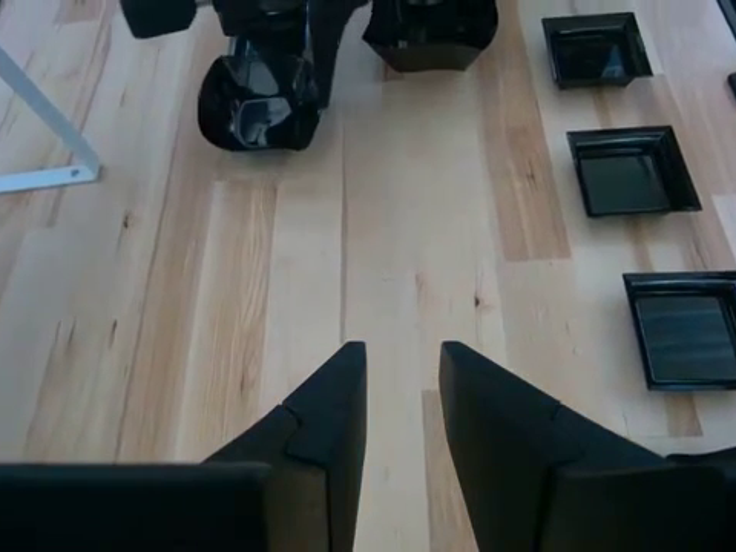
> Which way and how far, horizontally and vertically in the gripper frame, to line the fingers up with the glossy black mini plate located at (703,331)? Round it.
You'd move 0.17 m to the right and 0.06 m down.
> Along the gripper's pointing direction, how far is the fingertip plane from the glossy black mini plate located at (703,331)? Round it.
0.13 m from the fingertips.
